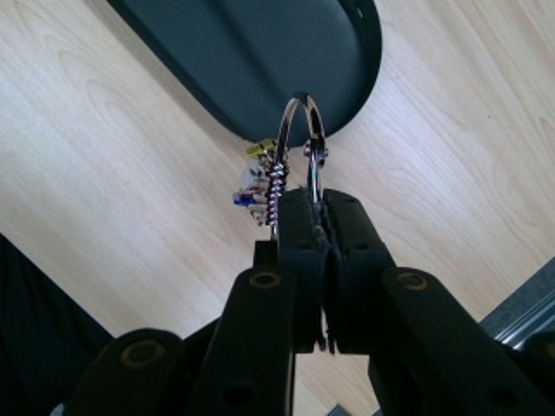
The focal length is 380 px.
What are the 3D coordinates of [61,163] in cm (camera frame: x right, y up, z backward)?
(-17.9, 3.7, -31.3)

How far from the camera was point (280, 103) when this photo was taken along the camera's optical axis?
12.64 inches

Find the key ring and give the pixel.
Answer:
(302, 137)

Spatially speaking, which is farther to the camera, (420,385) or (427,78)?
(427,78)

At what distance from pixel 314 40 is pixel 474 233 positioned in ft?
0.764

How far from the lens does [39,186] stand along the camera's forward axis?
1.032ft

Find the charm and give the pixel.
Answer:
(254,186)

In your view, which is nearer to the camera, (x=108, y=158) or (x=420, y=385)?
(x=420, y=385)

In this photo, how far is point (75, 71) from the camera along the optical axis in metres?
0.304

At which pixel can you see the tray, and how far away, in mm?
(264,52), 313 mm

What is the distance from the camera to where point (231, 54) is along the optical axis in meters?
0.312

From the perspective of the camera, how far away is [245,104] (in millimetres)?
319

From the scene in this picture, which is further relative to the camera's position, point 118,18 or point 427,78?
point 427,78

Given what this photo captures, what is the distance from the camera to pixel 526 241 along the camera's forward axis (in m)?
0.367

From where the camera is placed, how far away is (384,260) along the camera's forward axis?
3.13 inches

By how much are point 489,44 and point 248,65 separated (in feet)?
0.714

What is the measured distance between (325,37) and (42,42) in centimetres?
22.6

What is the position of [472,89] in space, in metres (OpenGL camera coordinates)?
(0.177, 0.108, -0.337)

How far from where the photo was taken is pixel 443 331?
0.190 feet
